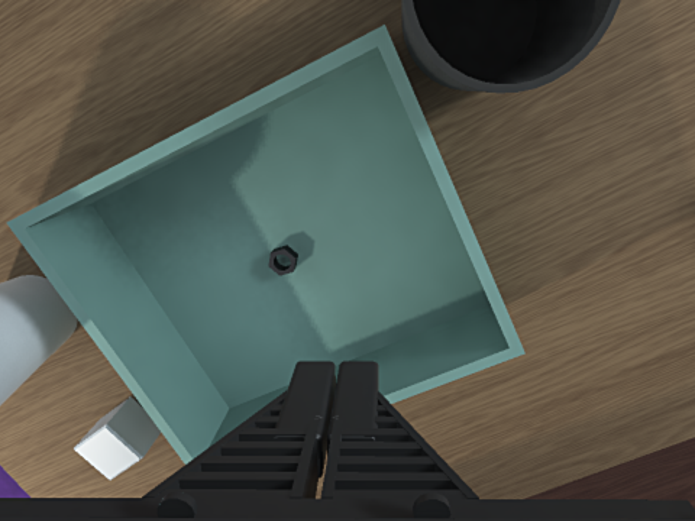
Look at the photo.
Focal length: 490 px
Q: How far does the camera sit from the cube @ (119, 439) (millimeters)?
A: 342 millimeters
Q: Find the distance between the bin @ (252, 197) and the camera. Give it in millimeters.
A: 307 millimeters
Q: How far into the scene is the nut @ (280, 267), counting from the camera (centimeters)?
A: 31.6 centimeters
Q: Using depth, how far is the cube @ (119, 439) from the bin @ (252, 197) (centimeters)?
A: 18.8 centimeters
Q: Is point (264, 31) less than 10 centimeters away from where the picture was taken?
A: No
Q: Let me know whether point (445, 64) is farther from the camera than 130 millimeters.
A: Yes
